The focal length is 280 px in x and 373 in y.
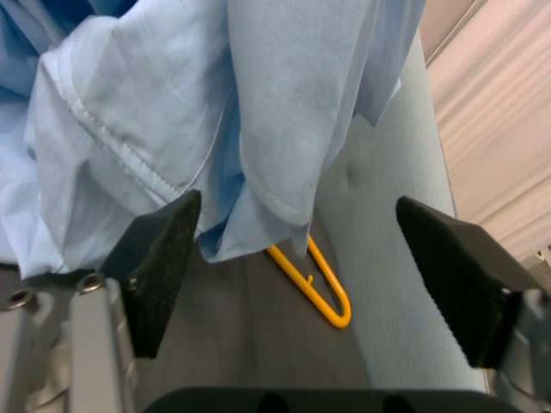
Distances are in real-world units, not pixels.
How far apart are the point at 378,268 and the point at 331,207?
10.8 cm

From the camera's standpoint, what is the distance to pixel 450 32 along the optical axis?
870 millimetres

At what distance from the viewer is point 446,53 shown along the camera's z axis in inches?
34.48

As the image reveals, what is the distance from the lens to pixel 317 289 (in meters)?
0.374

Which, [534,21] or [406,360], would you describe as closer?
[406,360]

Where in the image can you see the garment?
[258, 103]

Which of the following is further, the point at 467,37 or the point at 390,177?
the point at 467,37

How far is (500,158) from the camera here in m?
0.750

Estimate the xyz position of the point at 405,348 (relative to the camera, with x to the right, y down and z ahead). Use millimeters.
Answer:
(161, 127, 338)

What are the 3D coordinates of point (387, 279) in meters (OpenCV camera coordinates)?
(0.151, 0.070, 0.368)

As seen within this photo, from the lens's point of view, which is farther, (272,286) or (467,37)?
(467,37)

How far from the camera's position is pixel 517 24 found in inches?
29.63

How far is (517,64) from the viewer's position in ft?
2.431

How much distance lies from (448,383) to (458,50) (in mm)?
834

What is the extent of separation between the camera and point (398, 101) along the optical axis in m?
0.400

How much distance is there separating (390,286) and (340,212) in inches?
4.46

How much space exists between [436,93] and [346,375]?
0.827 m

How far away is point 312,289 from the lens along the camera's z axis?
1.173 feet
